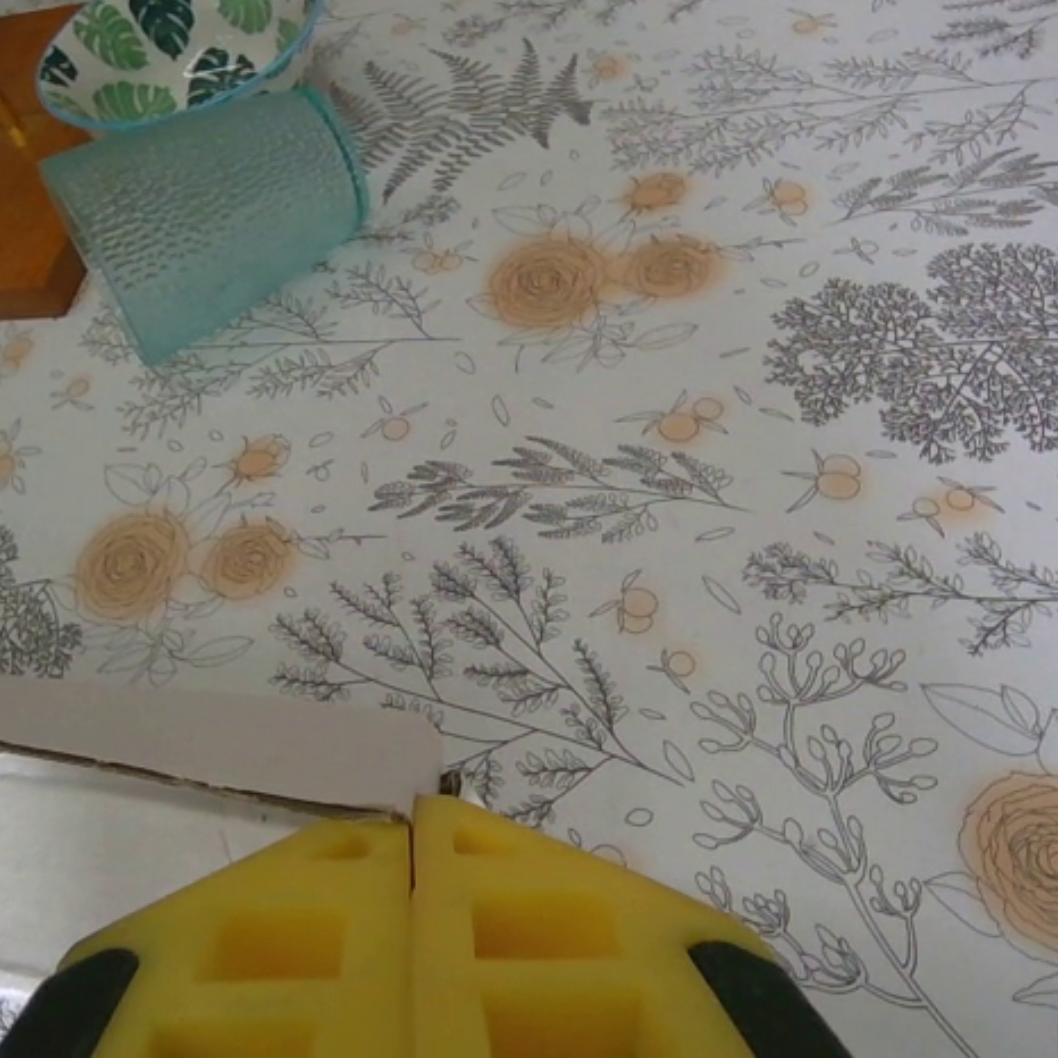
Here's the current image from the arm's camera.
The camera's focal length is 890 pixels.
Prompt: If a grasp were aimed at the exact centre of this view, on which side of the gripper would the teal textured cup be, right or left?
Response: Left

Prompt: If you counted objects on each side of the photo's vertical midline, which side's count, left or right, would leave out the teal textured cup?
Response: Right

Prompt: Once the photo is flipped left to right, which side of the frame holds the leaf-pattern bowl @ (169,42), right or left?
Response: Right

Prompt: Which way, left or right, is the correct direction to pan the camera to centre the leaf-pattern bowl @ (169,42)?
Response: Left

